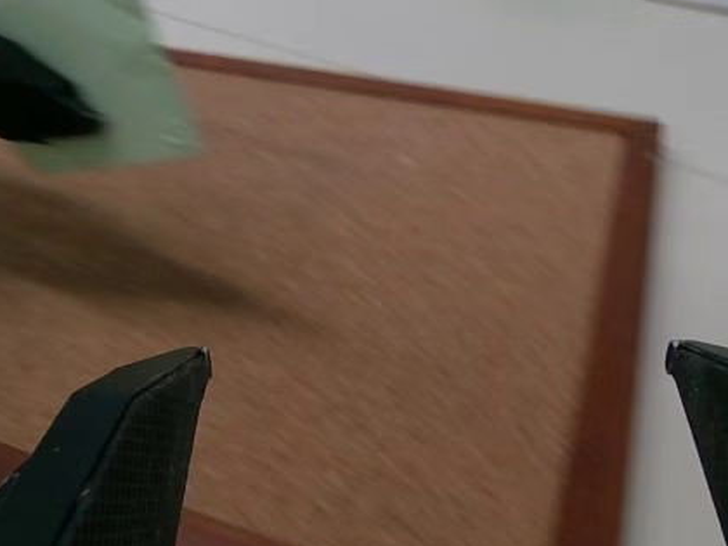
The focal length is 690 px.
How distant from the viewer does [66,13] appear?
0.193m

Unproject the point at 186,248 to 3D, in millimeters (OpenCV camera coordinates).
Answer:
(-71, -10, 275)

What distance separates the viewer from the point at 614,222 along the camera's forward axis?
0.937 feet

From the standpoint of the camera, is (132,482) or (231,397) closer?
(132,482)

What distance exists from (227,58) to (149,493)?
379 mm

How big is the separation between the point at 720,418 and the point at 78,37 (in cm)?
18.7

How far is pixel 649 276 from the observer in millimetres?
259

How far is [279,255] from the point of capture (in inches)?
10.71

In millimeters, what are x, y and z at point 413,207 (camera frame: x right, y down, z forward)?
(22, -29, 298)

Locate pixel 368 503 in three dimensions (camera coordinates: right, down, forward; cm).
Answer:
(0.1, 6.4, 18.5)

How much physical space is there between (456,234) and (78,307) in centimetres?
14.9

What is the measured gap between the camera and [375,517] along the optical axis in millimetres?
182

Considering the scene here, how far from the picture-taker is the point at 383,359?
22.8cm

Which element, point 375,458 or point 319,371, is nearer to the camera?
point 375,458

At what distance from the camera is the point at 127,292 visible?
0.256 metres

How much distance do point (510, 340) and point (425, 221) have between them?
76mm

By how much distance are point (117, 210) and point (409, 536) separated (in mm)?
195

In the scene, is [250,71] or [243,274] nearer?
[243,274]

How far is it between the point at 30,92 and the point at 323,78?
0.225 m

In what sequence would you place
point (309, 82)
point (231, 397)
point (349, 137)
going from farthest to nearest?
point (309, 82) > point (349, 137) > point (231, 397)

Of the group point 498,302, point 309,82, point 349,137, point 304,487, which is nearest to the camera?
point 304,487

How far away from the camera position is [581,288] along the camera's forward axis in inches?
10.00

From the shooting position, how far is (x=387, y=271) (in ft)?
0.865
